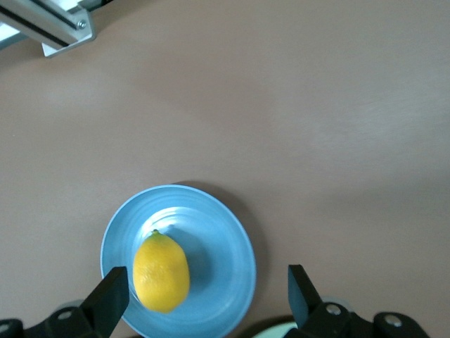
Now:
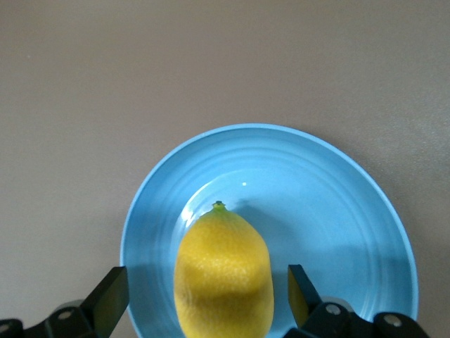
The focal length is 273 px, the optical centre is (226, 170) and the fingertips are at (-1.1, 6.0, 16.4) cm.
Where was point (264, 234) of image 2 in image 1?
[182, 243]
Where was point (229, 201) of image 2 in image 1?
[163, 225]
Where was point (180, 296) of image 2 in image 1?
[137, 279]
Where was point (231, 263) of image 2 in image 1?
[160, 264]
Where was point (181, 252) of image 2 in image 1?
[135, 258]
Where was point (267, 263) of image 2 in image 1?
[182, 260]
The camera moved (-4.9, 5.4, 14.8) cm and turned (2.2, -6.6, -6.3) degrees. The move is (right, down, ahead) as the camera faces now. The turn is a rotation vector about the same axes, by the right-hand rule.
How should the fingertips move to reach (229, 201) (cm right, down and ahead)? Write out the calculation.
In image 1: (163, 225)
Lens distortion: small
Corrected for the turn = (163, 225) rotated by (-2.2, 6.6, 6.3) degrees = (189, 229)
Disparity in x = 189 − 229 = -40 px
Pixels from centre = 189 − 226 = -37 px
Depth = (focal length × move right − pixels from centre × move ahead) ÷ disparity = (273 × (-4.9) − (-37) × 14.8) ÷ (-40) = (-1337.7 − (-547.6)) ÷ (-40) = -790.1 ÷ (-40) = 19.8 cm
Right of the camera = (x − centre x) × depth ÷ focal length = (229 − 226) × 19.8 ÷ 273 = 0.2 cm
Down from the camera = (y − centre y) × depth ÷ focal length = (201 − 170) × 19.8 ÷ 273 = 2.2 cm
From the fingertips = (right, down, depth) − fingertips = (0.2, 2.2, 19.8) − (-1.1, 6.0, 16.4) = (1.3, -3.8, 3.4) cm
Would the fingertips close on that exact spot? no
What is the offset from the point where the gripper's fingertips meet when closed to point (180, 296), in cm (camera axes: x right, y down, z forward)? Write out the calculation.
In image 1: (137, 279)
Lens distortion: small
Corrected for the turn = (137, 279) rotated by (-2.2, 6.6, 6.3) degrees = (158, 279)
Disparity in x = 158 − 180 = -22 px
Pixels from centre = 158 − 226 = -68 px
Depth = (focal length × move right − pixels from centre × move ahead) ÷ disparity = (273 × (-4.9) − (-68) × 14.8) ÷ (-22) = (-1337.7 − (-1006.4)) ÷ (-22) = -331.3 ÷ (-22) = 15.1 cm
Right of the camera = (x − centre x) × depth ÷ focal length = (180 − 226) × 15.1 ÷ 273 = -2.5 cm
Down from the camera = (y − centre y) × depth ÷ focal length = (296 − 170) × 15.1 ÷ 273 = 7.0 cm
From the fingertips = (right, down, depth) − fingertips = (-2.5, 7.0, 15.1) − (-1.1, 6.0, 16.4) = (-1.4, 1.0, -1.3) cm
Would the fingertips close on that exact spot? yes
